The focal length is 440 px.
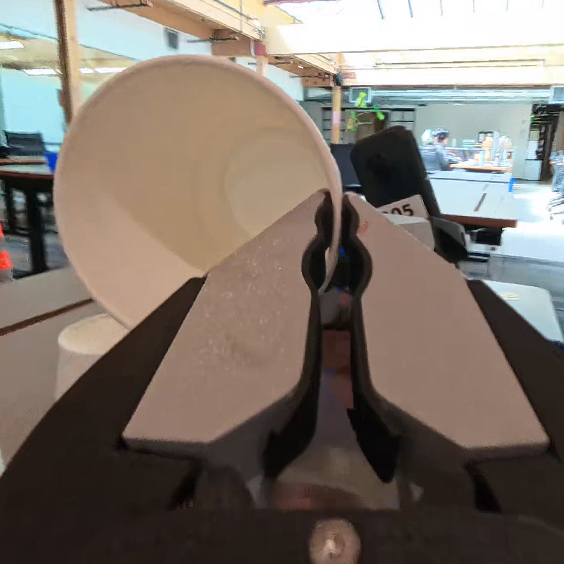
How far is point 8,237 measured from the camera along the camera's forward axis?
473.2cm

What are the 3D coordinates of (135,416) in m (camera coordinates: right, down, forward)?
(-0.021, 0.020, 0.074)

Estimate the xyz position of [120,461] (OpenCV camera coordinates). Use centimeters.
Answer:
(-2.1, 2.4, 6.8)

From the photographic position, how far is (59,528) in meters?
0.062

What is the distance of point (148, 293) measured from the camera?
0.163 m

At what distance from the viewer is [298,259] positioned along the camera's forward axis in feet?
0.333

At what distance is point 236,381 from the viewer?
77 millimetres

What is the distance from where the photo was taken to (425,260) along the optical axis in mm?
97

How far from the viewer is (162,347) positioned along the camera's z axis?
0.277ft

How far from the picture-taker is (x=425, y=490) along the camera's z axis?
62 millimetres

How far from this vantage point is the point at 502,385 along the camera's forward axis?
0.231 feet
